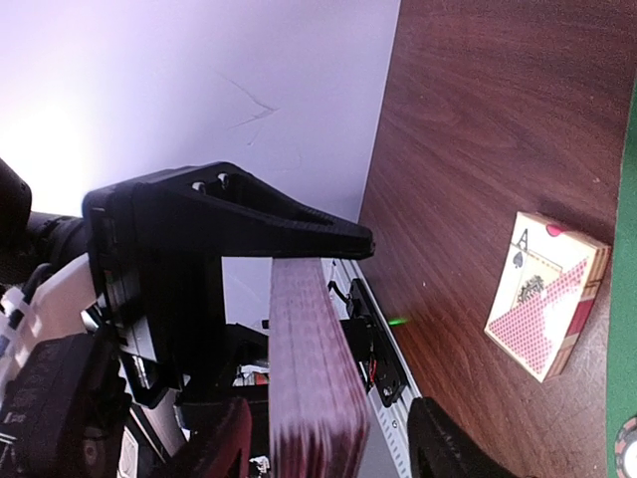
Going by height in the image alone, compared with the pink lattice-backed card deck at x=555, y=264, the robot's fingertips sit lower.
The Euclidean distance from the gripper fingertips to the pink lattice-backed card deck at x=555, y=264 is 15 cm.
